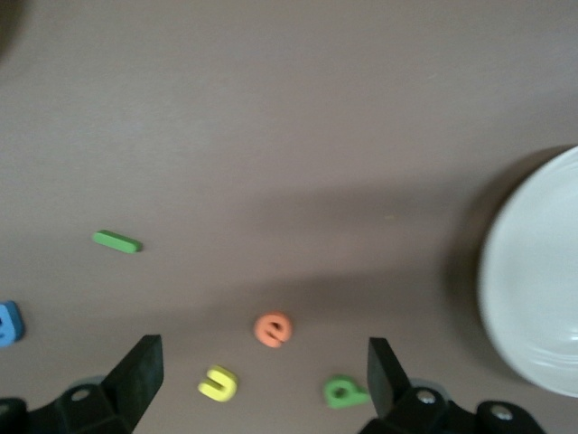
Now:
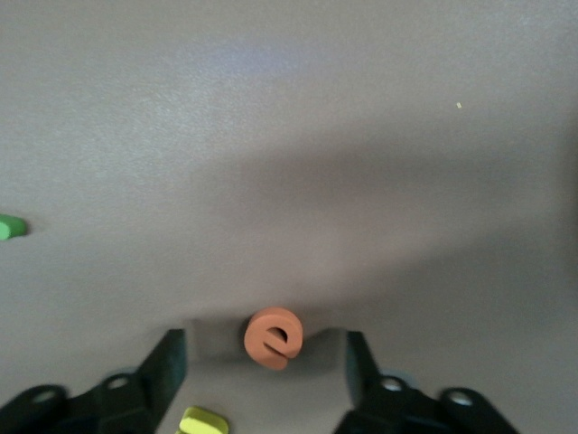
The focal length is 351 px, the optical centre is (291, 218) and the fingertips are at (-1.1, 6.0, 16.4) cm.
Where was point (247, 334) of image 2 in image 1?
[258, 324]
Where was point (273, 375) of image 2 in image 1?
[271, 351]
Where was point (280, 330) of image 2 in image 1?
[277, 324]
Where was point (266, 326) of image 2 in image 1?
[267, 321]
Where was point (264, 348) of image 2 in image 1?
[266, 333]
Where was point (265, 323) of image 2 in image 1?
[266, 319]
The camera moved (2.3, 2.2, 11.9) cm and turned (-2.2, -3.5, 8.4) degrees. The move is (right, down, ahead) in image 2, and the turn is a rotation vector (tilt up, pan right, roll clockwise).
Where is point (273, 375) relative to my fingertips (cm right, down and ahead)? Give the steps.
Same point in image 1: (271, 351)
Lens distortion: small
With the camera's turn undone = (271, 351) rotated by (2.2, 3.5, -8.4) degrees = (311, 336)
Shift in y = 336 - 375 = -39 px
Pixels from centre = 336 - 218 = 118 px
Depth = (focal length × move down - pixels from centre × move ahead) / shift = (351 × 2.2 - 118 × 11.9) / (-39) = (772.2 - 1404.2) / (-39) = -632 / (-39) = 16.2 cm
Right of the camera = (x - centre x) × depth / focal length = (273 - 291) × 16.2 / 351 = -0.8 cm
Down from the camera = (y - centre y) × depth / focal length = (375 - 218) × 16.2 / 351 = 7.2 cm
From the fingertips = (right, down, depth) - fingertips = (-0.8, 7.2, 16.2) - (-1.1, 6.0, 16.4) = (0.3, 1.2, -0.2) cm
If I closed now, would that point be between the fingertips? maybe
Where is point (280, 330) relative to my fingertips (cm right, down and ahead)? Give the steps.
Same point in image 1: (277, 324)
Lens distortion: small
With the camera's turn undone = (277, 324) rotated by (2.2, 3.5, -8.4) degrees = (313, 309)
Shift in x = 313 - 280 = 33 px
Pixels from centre = 313 - 291 = 22 px
Depth = (focal length × move right - pixels from centre × move ahead) / shift = (351 × 2.3 - 22 × 11.9) / 33 = (807.3 - 261.8) / 33 = 545.5 / 33 = 16.5 cm
Right of the camera = (x - centre x) × depth / focal length = (280 - 291) × 16.5 / 351 = -0.5 cm
Down from the camera = (y - centre y) × depth / focal length = (330 - 218) × 16.5 / 351 = 5.3 cm
From the fingertips = (right, down, depth) - fingertips = (-0.5, 5.3, 16.5) - (-1.1, 6.0, 16.4) = (0.6, -0.7, 0.1) cm
If I closed now, would that point be between the fingertips? yes
